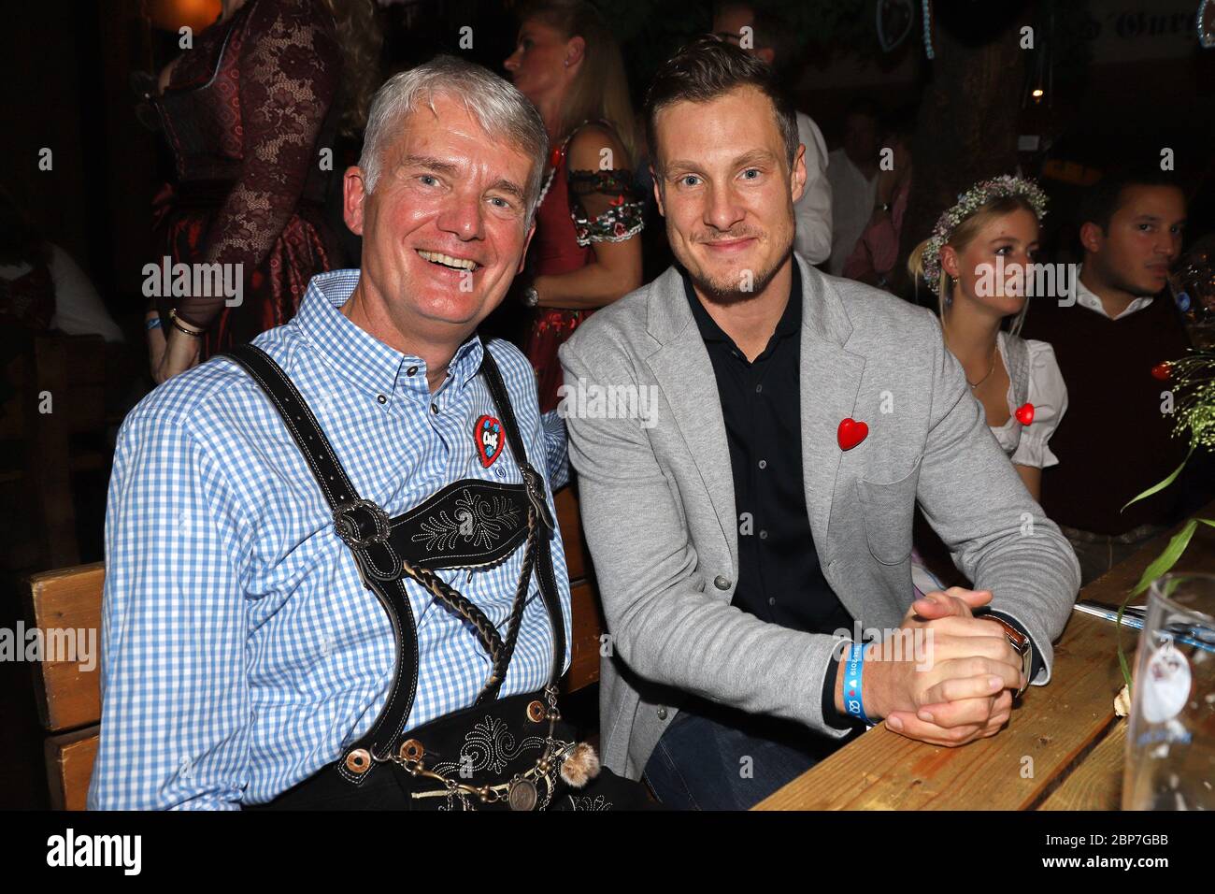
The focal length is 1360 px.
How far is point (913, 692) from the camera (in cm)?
113.3
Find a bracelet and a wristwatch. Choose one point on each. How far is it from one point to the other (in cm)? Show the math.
Bracelet: pixel (854, 683), depth ≈ 120.5 cm
Wristwatch: pixel (1017, 647), depth ≈ 121.9 cm
Gap across the image ≈ 15.1 cm
Depth gap = 121.9 − 120.5 = 1.4 cm
Straight-line distance = √(gap across the image² + depth gap²) = √(15.1² + 1.4²) = 15.2 cm
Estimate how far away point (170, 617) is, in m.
1.12
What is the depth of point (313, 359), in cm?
127.3
